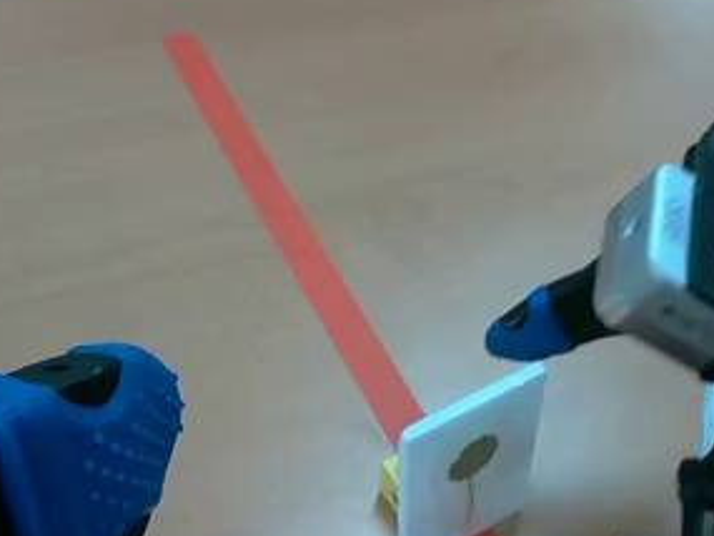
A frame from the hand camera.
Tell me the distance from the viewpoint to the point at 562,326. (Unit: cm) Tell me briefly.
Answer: 32.7 centimetres.
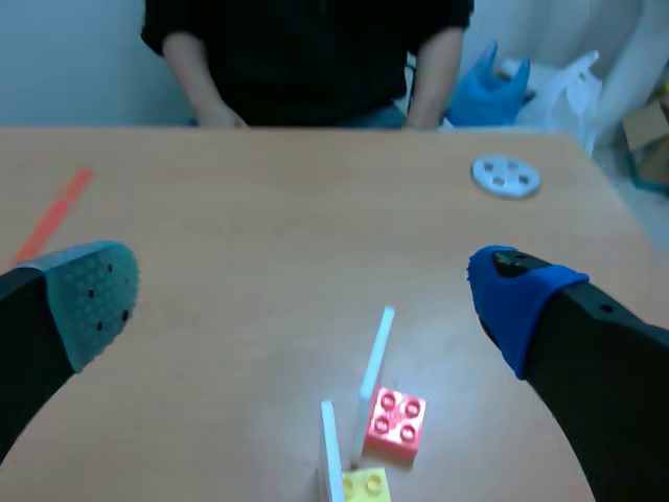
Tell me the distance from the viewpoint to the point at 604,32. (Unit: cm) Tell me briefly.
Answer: 127.4 centimetres.
